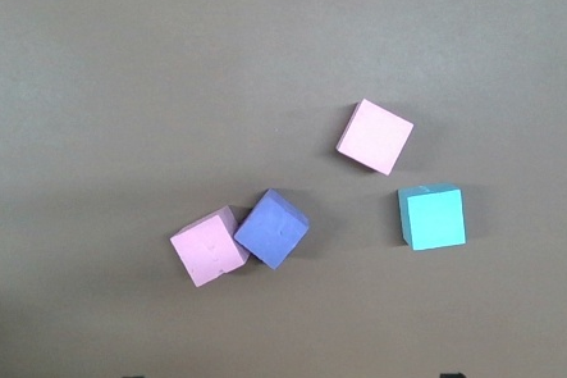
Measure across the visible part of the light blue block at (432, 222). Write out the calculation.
True span: about 6.7 cm
Opposite edges: (428, 186), (436, 247)
Apparent span = sqrt((436 - 428)^2 + (247 - 186)^2) = 62 px
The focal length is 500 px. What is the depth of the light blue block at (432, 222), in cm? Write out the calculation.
Distance = focal length * true span / apparent span = 500 * 6.7 / 62 = 54.0 cm
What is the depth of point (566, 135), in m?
0.582
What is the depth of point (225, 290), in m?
0.605
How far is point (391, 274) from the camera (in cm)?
60.7
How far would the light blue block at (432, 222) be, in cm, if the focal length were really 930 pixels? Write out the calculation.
Distance = focal length * true span / apparent span = 930 * 6.7 / 62 = 100.5 cm
